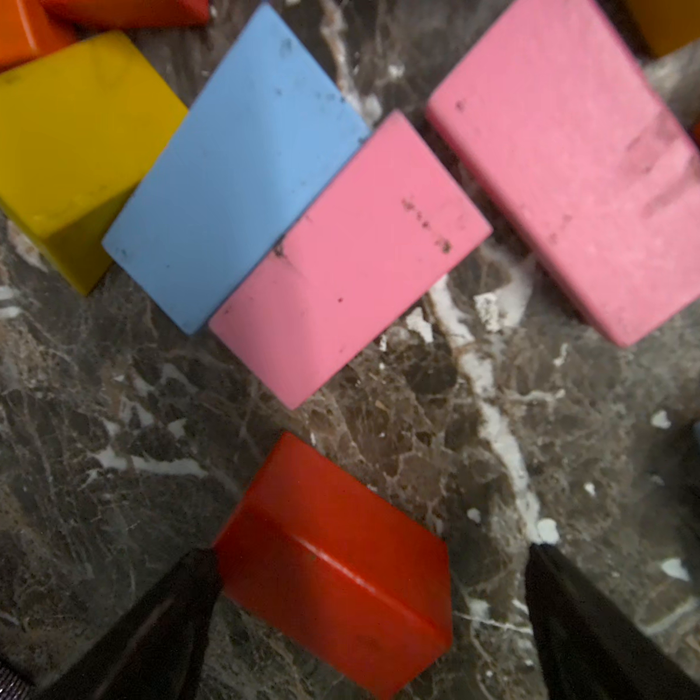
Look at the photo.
Operator: Exercise: find the lateral displacement from the fingertips to the red-orange block seen at (330, 564). Answer in cm.
Robot: Left 0.8 cm
Operator: How far is the blue building block seen at (272, 132) displaced sideways from the gripper fingers (cm)?
Robot: Left 1.8 cm
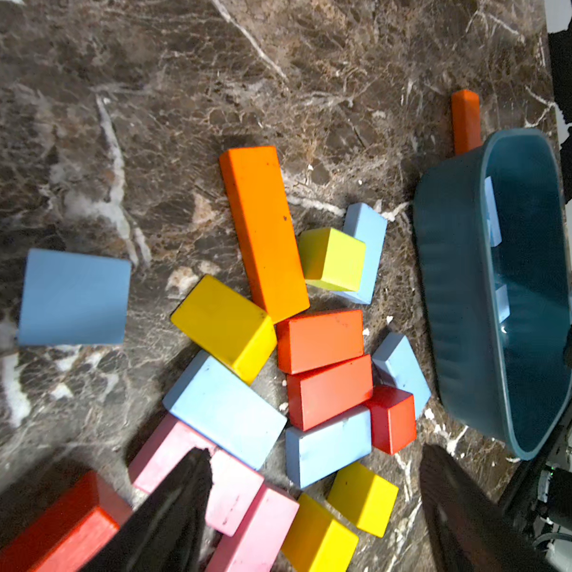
Operator: Exercise: find the lateral displacement from the fingertips to the light-blue cube seen at (76, 287). Answer in cm.
Robot: Left 8.1 cm
Operator: How far is the orange bar seen at (250, 168) displaced sideways from the gripper fingers (cm)?
Robot: Left 3.1 cm
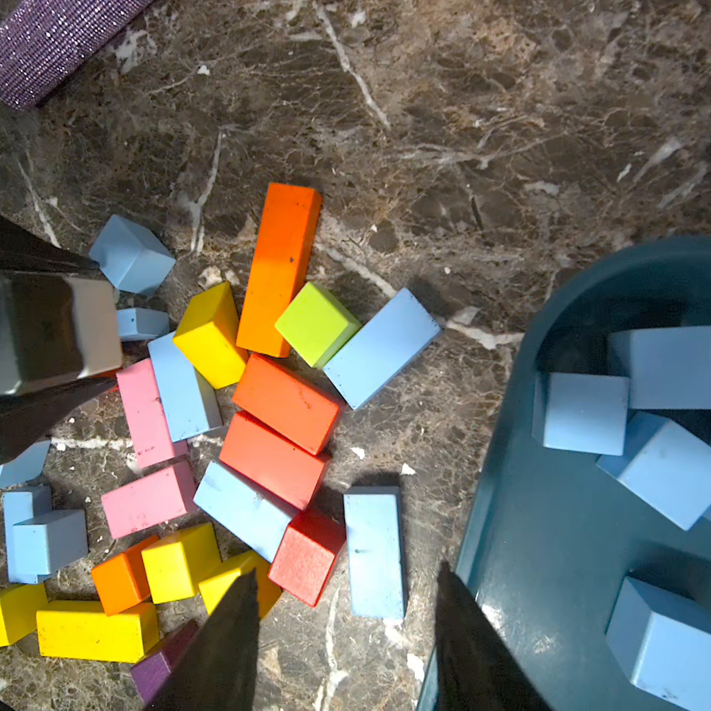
Operator: Exercise: find the lateral displacement from the fingertips to the dark teal tray seen at (537, 512). Answer in cm.
Robot: Right 9.6 cm
Operator: How far is the pink block seen at (153, 499) displaced sideways from the gripper fingers (cm)?
Robot: Left 11.8 cm
